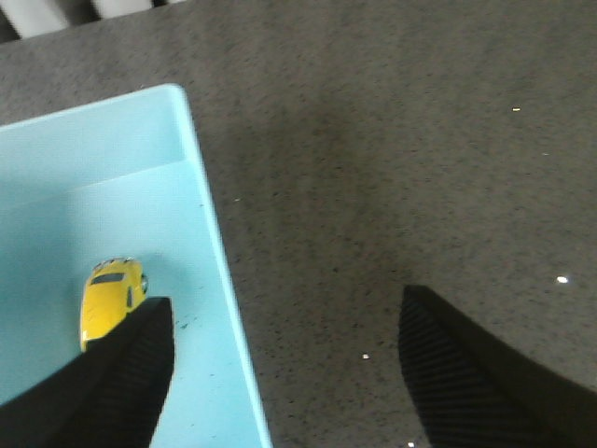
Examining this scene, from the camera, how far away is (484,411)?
0.07 m

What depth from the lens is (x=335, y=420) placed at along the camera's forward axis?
1.200 feet

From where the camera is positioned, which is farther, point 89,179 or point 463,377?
point 89,179

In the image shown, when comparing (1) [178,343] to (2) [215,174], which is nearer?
(1) [178,343]

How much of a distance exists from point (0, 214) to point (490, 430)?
0.47 m

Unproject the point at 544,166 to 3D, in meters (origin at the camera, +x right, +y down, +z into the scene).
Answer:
(0.246, -0.037, 0.463)

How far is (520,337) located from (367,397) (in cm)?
14.2

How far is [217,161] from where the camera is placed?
0.46 metres

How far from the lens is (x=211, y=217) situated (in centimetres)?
33.9

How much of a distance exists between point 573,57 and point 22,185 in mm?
583

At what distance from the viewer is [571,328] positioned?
1.309 ft

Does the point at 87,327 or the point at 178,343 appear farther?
the point at 178,343

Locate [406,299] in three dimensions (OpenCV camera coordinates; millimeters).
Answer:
(26, 23, 110)

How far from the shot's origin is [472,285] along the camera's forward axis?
413mm

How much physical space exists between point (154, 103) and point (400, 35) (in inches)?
12.15

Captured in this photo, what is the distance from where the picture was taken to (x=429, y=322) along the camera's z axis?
0.10m

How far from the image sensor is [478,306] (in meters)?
0.41

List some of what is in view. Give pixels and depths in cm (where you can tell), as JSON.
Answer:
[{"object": "beetle", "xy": [110, 299], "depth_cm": 36.1}, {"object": "box", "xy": [210, 234]}]
